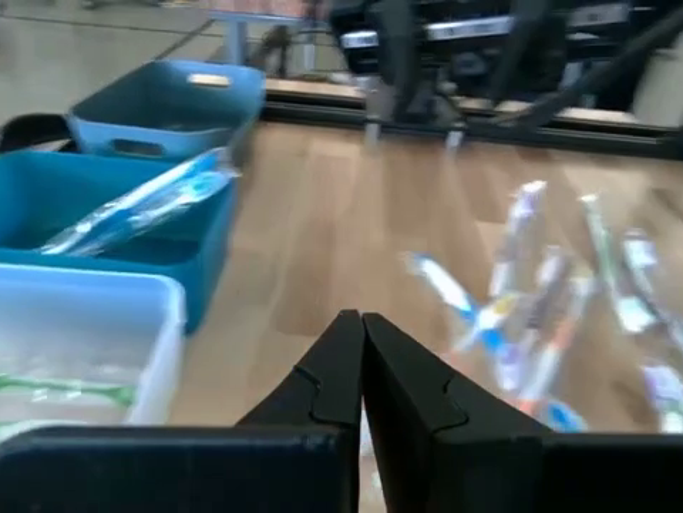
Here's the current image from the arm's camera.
- Now determine: the point at (80, 227) or the point at (117, 281), which is farther from the camera?
= point at (80, 227)
- Say whether the point at (252, 429) is located less than 0.074 m from the camera that shot this.
= yes
- Range to the point at (592, 190), in metres? Leave out the unit.
= 0.532
- What is the distance between the camera and the point at (178, 24), in metres? Leave out the unit.
= 4.495
- How far from the camera would you say the point at (64, 170) is, in metres? Leave out the unit.
= 0.354
- how about the point at (588, 339), is it farther than 0.2 m from the camera
= yes
